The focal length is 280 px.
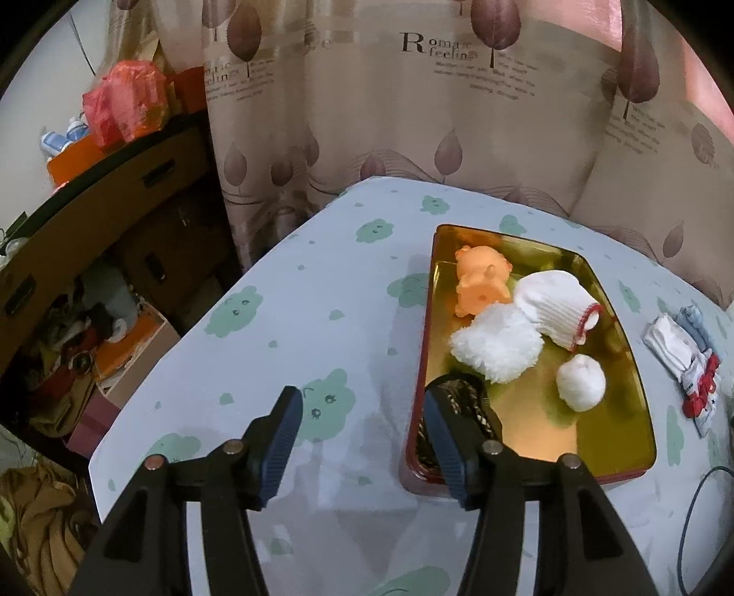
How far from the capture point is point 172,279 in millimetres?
637

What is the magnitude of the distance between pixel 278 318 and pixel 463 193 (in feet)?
1.27

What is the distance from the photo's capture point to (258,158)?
49.7cm

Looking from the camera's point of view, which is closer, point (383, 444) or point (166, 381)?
point (383, 444)

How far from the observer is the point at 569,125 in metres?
0.28

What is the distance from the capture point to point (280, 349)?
0.727ft

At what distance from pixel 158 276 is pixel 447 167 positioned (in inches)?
28.34

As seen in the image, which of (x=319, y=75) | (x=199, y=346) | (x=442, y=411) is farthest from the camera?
(x=319, y=75)

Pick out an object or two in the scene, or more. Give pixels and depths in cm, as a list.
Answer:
- orange rubber pig toy [481,284]: 21.2 cm
- small white ball [580,383]: 15.5 cm
- fluffy white pom-pom [497,344]: 16.5 cm
- leaf-printed beige curtain [413,115]: 39.6 cm

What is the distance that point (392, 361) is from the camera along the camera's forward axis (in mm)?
211

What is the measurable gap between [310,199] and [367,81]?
0.28 m

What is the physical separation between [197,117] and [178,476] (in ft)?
2.50

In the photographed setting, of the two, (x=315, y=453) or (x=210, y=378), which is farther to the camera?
(x=210, y=378)

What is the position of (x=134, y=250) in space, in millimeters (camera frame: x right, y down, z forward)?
(-543, -156, 497)

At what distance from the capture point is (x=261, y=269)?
0.961ft

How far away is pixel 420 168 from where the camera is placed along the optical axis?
0.47m

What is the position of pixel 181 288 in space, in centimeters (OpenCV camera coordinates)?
(-50.7, -7.8, 67.4)

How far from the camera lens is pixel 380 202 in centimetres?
40.7
